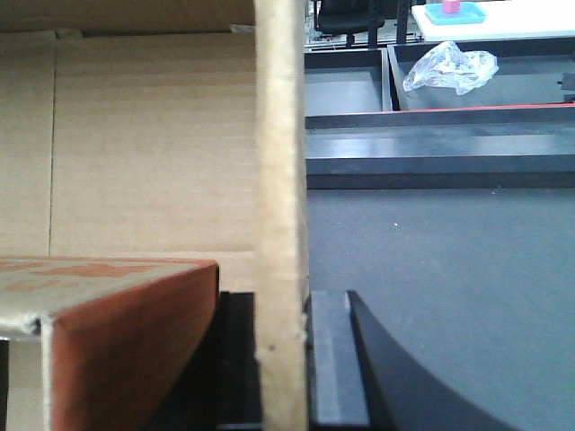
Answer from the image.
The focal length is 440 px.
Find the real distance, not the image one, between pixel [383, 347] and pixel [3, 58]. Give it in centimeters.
32.0 centimeters.
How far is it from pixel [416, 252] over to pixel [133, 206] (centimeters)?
52.2 centimeters.
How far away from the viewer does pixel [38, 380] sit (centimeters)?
25.5 centimeters.
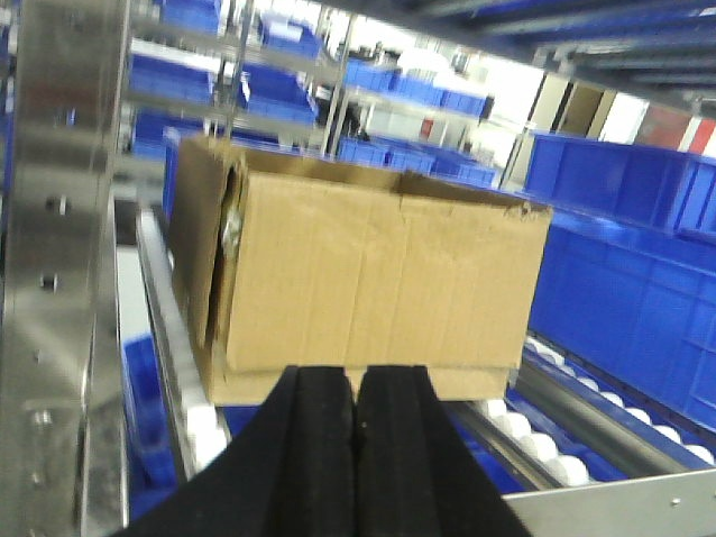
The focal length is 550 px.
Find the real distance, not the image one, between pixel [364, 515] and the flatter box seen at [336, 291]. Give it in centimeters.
39.5 centimeters.
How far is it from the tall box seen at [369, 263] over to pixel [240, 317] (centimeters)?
11.5 centimeters.
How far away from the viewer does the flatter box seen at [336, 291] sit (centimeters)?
47.0 centimeters.
